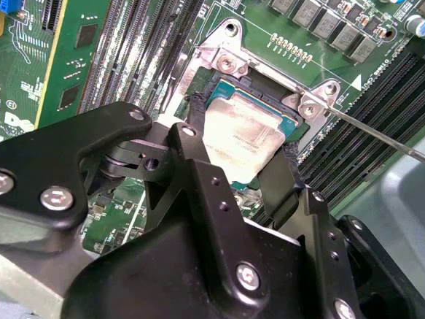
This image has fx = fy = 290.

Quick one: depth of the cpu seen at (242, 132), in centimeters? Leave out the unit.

14.4

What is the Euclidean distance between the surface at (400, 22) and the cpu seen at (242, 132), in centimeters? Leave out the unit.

8.3

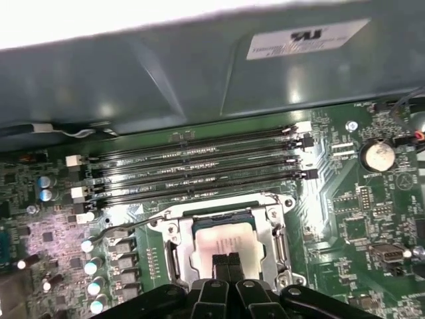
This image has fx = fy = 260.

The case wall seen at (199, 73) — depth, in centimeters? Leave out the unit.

8.9

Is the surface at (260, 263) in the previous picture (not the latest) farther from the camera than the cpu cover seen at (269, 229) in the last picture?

Nope.

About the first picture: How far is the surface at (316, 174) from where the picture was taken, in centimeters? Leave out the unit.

16.9

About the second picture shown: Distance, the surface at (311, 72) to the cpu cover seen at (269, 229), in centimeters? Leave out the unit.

10.7

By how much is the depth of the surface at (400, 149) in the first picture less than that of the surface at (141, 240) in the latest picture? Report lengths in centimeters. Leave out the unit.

8.2

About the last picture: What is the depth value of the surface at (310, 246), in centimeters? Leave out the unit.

18.3

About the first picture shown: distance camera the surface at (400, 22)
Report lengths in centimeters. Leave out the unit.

12.1

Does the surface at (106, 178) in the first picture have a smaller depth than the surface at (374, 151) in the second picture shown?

Yep.

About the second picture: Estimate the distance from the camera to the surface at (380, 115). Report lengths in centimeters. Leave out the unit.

18.4

